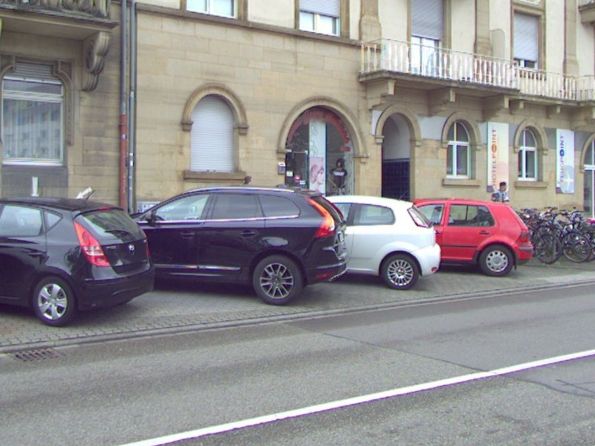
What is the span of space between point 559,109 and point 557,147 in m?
1.34

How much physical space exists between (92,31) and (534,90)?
16029mm

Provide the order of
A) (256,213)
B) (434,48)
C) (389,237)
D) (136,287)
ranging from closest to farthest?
(136,287) → (256,213) → (389,237) → (434,48)

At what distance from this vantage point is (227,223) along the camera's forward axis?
9.96 m

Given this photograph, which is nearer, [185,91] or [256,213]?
[256,213]

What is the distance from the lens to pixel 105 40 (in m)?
13.2

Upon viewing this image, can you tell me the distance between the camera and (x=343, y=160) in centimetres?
1961

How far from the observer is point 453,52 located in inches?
858

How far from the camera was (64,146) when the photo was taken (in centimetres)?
1369

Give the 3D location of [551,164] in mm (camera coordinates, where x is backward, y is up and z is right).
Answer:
(-25287, 2081, 8954)

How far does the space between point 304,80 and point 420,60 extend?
503cm

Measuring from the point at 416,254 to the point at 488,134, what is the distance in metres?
12.5

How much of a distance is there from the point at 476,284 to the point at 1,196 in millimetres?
9253

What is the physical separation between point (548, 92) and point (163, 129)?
14831 millimetres

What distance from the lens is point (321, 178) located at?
20909 mm

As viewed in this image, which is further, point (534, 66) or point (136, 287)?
point (534, 66)

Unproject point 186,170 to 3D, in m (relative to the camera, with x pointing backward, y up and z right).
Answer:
(-15.62, 1.19, -2.66)

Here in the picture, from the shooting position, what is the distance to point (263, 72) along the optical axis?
1703 centimetres

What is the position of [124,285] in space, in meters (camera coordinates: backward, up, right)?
(-8.19, -0.76, -2.18)

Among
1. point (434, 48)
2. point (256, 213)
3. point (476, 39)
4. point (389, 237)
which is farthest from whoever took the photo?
point (476, 39)

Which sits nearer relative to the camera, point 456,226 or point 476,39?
point 456,226

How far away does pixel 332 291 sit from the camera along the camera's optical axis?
1070 cm

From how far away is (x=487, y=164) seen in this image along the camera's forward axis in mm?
22927
